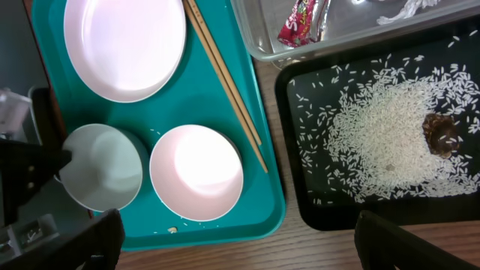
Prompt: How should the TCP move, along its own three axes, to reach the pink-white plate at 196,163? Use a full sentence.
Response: In gripper coordinates, the offset from the fingertips to the pink-white plate at 196,163 is 5.9 centimetres left, 10.5 centimetres down and 21.4 centimetres forward.

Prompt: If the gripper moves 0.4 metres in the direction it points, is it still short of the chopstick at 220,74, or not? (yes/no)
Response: No

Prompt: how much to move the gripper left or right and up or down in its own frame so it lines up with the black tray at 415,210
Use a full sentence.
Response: Aligning the claw with the black tray at 415,210 in the tool frame takes 19.8 centimetres right and 11.8 centimetres down.

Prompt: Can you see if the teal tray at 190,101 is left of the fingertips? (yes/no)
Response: Yes

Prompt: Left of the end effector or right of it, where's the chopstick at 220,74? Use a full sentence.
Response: The side of the gripper that the chopstick at 220,74 is on is the left.

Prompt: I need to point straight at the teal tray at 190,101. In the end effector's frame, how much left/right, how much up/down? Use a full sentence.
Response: To line the gripper up with the teal tray at 190,101 in its own frame, it should move 6.4 centimetres left and 2.4 centimetres down.

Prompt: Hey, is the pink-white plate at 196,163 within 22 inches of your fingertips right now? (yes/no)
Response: Yes

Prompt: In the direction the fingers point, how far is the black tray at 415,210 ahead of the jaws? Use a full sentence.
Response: Measured along the approach axis, the fingertips are short of the black tray at 415,210 by 13.9 centimetres.

